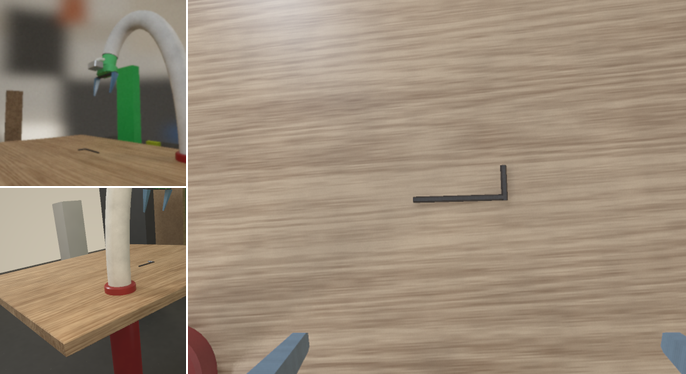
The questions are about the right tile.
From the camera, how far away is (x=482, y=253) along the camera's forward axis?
283 millimetres

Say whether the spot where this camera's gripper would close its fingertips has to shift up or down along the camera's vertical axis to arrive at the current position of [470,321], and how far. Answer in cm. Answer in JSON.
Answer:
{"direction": "down", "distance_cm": 7.8}

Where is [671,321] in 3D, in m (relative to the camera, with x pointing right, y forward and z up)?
(0.200, 0.268, -0.115)

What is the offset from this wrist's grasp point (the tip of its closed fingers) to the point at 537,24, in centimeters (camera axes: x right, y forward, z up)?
(8.4, 21.6, 19.6)

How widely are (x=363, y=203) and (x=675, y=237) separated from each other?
27.9cm

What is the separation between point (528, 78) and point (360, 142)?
0.17 meters

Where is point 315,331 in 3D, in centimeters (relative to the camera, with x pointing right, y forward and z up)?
(-11.0, 28.6, -13.2)

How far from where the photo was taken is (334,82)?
308mm

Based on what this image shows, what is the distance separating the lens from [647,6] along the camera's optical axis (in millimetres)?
295

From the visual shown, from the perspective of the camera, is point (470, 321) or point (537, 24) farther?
point (537, 24)

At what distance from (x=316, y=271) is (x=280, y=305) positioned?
4.5 centimetres

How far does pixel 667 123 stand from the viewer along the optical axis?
0.28 meters

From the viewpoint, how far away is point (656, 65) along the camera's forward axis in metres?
0.29

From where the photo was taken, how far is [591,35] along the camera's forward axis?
11.66 inches

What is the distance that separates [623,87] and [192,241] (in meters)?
0.43

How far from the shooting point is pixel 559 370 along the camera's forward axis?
0.27m

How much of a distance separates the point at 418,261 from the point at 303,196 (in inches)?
4.95

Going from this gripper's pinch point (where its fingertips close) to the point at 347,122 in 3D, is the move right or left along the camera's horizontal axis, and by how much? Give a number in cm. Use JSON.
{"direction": "left", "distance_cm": 9.8}

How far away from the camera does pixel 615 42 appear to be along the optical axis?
0.965ft

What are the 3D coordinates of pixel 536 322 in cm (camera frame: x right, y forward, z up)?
(8.7, 27.5, -11.8)

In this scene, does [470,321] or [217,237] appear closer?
[470,321]

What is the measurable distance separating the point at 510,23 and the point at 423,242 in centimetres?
22.5

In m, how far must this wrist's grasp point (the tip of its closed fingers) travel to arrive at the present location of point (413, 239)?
0.21

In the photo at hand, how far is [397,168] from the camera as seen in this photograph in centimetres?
29.6
